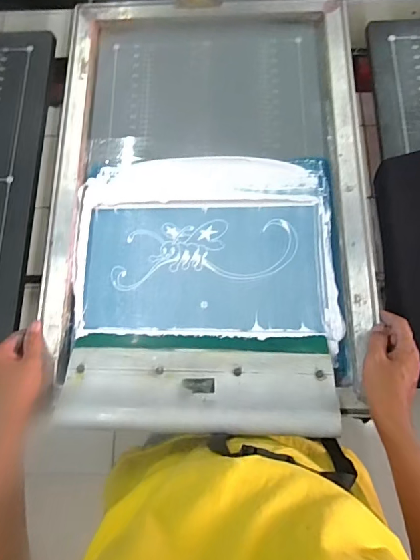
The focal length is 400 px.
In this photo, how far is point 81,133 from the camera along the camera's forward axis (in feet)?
2.035

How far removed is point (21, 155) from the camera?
0.639 m

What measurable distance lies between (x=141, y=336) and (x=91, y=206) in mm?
216

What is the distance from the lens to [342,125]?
578mm

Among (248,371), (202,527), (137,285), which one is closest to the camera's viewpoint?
(202,527)

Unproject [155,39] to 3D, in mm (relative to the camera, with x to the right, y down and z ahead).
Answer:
(-96, -420, 650)

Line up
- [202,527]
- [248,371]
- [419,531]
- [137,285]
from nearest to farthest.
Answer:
[202,527]
[419,531]
[248,371]
[137,285]

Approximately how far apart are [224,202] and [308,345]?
0.241 metres

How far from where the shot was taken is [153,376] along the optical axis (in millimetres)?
539

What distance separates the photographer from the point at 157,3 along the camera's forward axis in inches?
25.13

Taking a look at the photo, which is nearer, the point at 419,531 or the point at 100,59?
the point at 419,531

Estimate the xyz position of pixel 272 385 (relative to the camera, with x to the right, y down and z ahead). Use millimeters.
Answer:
(80, 130, 531)

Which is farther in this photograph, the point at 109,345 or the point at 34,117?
the point at 34,117

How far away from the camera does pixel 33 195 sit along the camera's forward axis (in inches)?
24.97

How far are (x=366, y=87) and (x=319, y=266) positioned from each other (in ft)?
1.141

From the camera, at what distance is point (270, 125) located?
62.0 cm

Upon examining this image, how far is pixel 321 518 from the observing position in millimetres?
334

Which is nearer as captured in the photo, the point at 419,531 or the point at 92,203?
the point at 419,531

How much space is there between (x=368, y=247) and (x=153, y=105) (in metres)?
0.411

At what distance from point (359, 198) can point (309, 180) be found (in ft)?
0.267

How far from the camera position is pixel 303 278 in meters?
0.580

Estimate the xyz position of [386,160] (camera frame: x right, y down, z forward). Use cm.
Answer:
(27.8, -19.0, 60.2)

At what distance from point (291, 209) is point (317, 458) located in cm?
33.2
